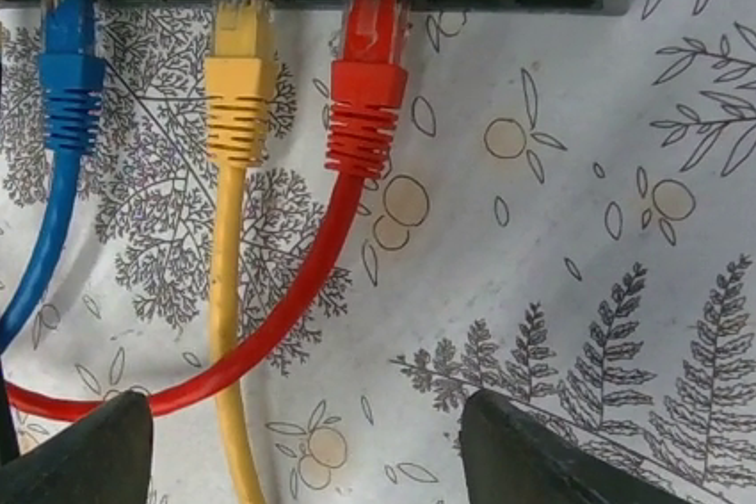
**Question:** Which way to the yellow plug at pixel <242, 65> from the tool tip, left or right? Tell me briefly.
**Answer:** Left, that's it.

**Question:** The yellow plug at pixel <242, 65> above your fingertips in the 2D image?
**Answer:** Yes.

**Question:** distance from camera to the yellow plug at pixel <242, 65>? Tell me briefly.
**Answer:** Somewhere near 155 millimeters.

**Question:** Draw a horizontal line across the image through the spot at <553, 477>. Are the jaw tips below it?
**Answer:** No.

